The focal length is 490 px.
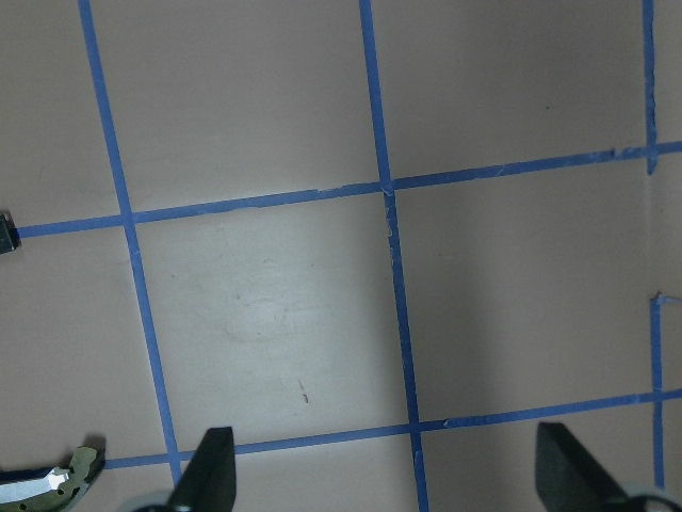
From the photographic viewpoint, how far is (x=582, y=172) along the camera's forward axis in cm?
45.1

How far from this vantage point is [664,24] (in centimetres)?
43.1

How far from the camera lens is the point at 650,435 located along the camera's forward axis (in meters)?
0.49

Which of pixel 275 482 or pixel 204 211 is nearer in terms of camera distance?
pixel 204 211

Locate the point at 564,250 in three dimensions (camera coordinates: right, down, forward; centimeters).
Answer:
(20.6, -0.7, 46.2)

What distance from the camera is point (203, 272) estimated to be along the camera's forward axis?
0.46 metres

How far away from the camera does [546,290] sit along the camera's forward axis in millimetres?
469

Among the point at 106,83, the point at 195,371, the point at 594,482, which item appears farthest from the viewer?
the point at 195,371

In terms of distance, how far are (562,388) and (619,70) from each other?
0.30m

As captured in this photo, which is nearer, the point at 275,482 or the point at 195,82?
the point at 195,82

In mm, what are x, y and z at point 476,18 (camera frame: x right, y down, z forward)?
(115, -208, 429)

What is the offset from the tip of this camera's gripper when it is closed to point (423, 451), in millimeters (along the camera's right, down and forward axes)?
(67, 136, 334)

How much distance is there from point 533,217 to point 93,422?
0.47 m

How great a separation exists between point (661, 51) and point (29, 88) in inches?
22.01

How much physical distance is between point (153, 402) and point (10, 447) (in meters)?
0.15

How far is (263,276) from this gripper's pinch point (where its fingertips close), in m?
0.32

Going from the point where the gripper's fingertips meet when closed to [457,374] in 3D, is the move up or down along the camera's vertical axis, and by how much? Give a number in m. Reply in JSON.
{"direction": "down", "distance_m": 0.056}

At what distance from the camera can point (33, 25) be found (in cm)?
42.6

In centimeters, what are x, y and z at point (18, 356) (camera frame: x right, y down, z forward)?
(-31.3, 9.5, 47.4)

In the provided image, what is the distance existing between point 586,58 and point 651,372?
0.30 m

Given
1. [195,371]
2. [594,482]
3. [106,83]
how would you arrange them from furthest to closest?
1. [195,371]
2. [106,83]
3. [594,482]

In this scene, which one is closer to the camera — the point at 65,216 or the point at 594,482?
the point at 594,482

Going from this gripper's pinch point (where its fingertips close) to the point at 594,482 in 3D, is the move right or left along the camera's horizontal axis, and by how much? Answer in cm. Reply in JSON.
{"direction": "right", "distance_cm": 4.4}

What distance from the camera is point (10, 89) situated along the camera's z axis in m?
0.43

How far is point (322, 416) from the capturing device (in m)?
0.49

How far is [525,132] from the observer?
0.45 m

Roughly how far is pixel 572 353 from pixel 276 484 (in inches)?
12.64
